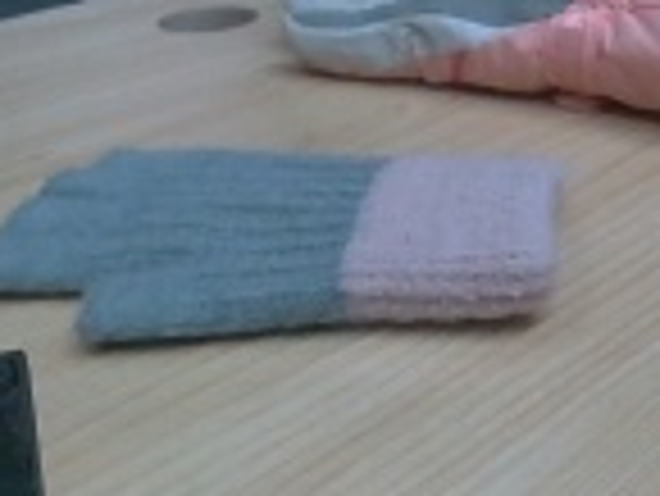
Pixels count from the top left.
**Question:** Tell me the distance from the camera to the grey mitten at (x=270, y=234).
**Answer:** Close to 0.274 meters.

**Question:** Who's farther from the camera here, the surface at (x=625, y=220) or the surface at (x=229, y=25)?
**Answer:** I'd go with the surface at (x=229, y=25).

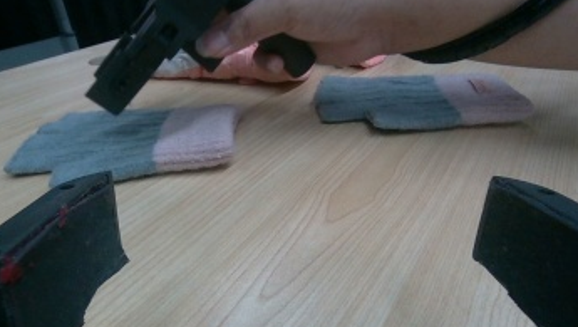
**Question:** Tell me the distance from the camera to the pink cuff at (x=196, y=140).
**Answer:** Close to 0.240 meters.

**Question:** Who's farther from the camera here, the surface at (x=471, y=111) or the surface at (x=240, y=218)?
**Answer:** I'd go with the surface at (x=471, y=111).

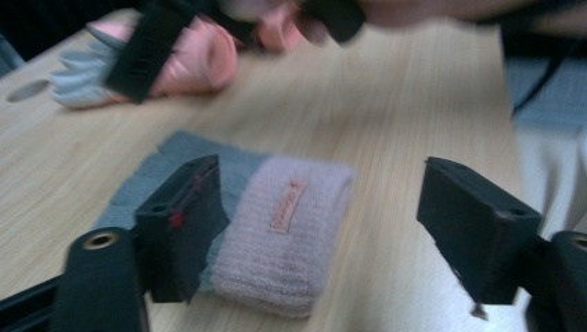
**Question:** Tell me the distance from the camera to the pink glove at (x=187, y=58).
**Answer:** Close to 0.273 meters.

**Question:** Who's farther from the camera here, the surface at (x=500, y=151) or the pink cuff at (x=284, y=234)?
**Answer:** I'd go with the surface at (x=500, y=151).

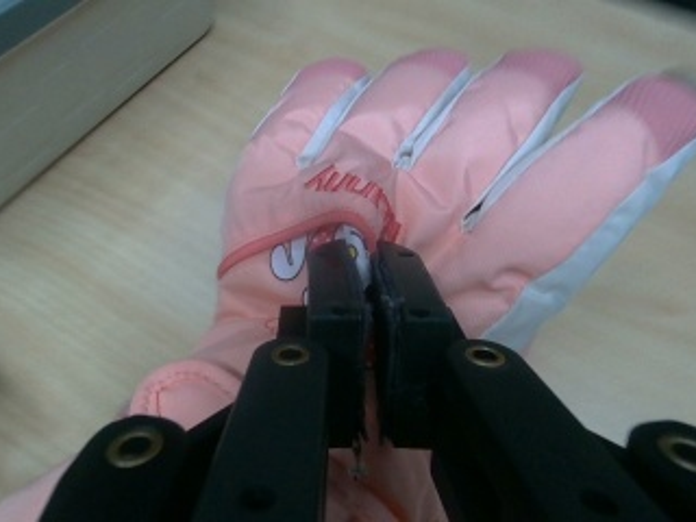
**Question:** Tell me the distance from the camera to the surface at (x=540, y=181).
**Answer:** Close to 0.124 meters.

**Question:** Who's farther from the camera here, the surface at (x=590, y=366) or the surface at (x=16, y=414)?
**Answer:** I'd go with the surface at (x=590, y=366).

